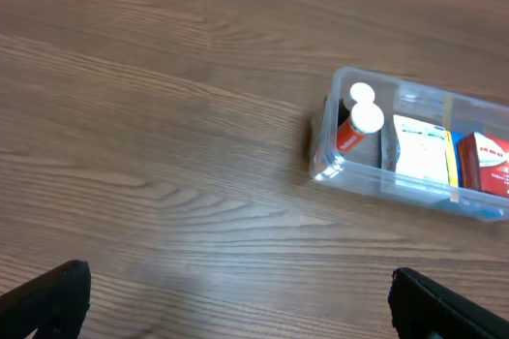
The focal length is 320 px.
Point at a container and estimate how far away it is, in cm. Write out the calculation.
Location: (466, 114)
Endpoints: (421, 205), (447, 91)
Span in the image = √((447 - 421)² + (205 - 91)²) = 117 px
Actual span ≈ 15.3 cm
Distance from the camera = focal length × actual span / span in the image = 320 × 15.3 / 117 = 41.8 cm
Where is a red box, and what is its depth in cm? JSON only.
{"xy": [491, 156], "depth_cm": 41.2}
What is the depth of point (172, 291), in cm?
36.4
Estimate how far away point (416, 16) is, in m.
0.58
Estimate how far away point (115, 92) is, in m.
0.43
